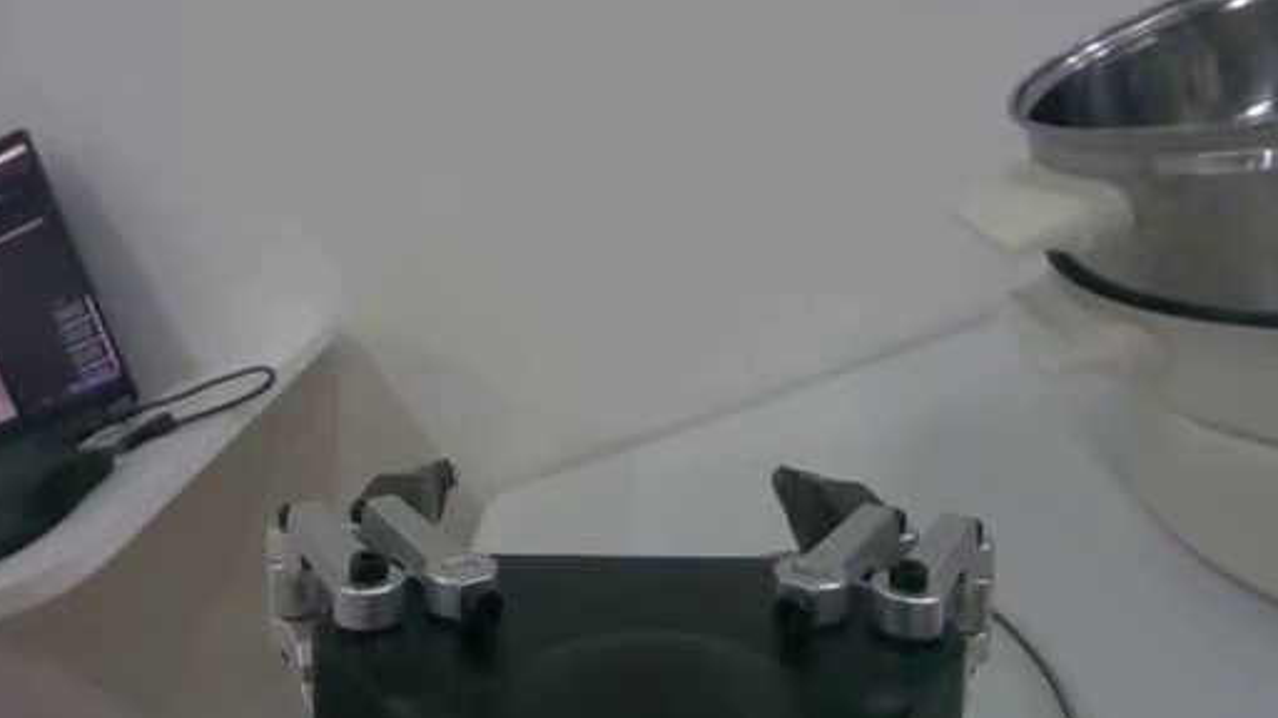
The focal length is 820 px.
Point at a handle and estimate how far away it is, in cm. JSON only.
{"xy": [1042, 213], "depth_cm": 32.8}
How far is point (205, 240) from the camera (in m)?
0.72
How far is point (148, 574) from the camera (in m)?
0.82
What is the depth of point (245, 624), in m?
0.82
